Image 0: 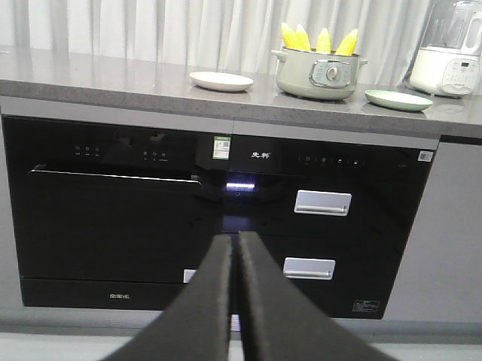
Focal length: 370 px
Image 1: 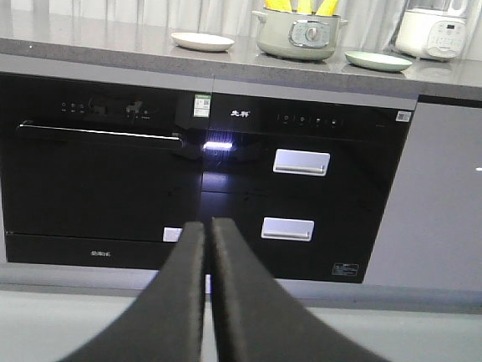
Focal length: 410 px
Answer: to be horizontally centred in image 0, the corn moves left.
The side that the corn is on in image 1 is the right.
